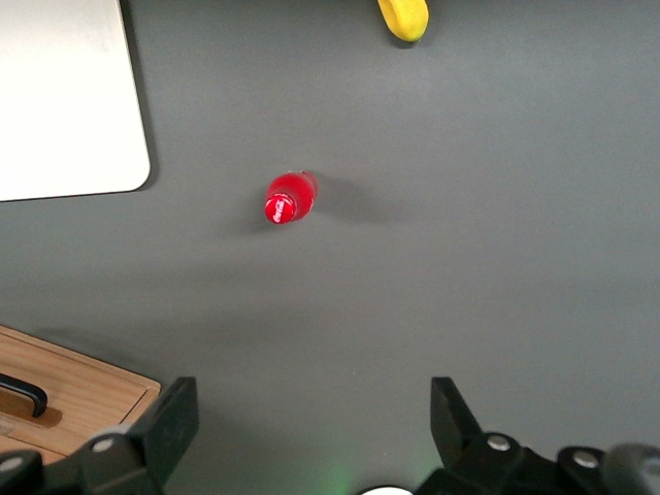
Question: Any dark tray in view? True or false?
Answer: false

Question: What depth does the camera see the surface at (x=239, y=282) at?
Answer: 57.4 cm

